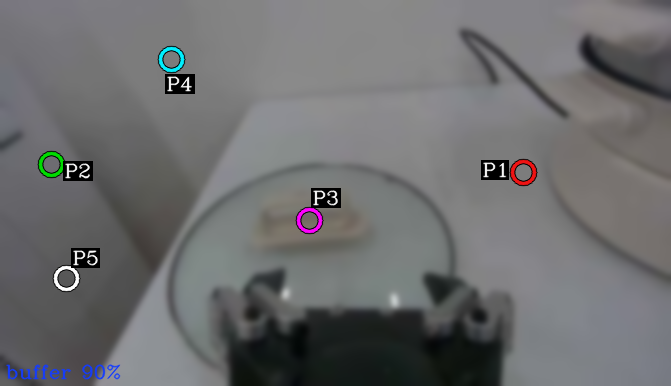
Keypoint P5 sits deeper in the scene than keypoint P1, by 137 mm.
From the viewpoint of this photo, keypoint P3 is 324 mm away.
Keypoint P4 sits 619 mm from the camera.
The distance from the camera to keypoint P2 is 539 mm.
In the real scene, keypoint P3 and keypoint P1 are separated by 279 mm, point to point.
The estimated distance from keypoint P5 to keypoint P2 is 187 mm.
